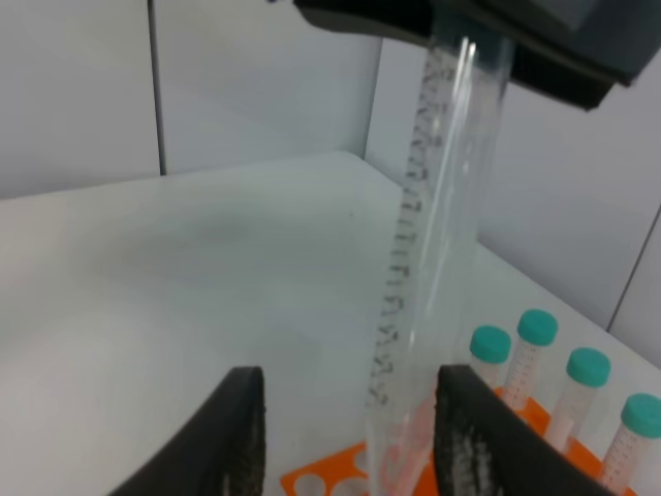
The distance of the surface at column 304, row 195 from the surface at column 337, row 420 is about 33.5 cm.
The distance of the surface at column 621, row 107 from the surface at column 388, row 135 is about 33.9 cm.
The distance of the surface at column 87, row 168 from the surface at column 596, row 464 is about 56.8 cm.
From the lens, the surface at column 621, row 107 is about 52.6 cm away.
